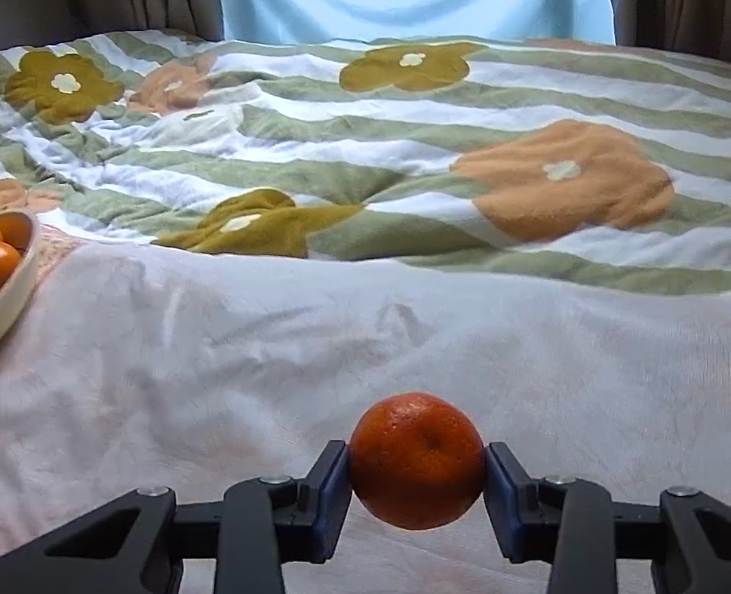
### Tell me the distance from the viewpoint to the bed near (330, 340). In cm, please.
26.6 cm

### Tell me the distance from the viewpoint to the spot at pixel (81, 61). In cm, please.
126.9 cm

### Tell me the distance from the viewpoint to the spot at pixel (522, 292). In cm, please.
27.0 cm

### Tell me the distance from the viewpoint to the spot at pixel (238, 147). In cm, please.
91.8 cm

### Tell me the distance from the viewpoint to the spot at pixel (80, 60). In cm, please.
126.9 cm

